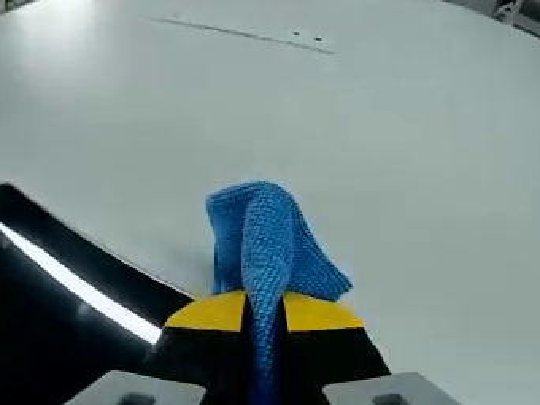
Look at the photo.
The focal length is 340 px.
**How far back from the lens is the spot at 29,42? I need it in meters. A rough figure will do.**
0.39 meters or so.

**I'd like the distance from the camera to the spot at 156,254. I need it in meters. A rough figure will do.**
I'd estimate 0.19 meters.

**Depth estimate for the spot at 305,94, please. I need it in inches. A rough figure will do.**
I'd estimate 12 inches.

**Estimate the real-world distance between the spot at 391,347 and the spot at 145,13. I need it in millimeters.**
approx 576 millimeters

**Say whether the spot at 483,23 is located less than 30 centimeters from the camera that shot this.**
no

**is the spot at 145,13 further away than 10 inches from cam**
yes

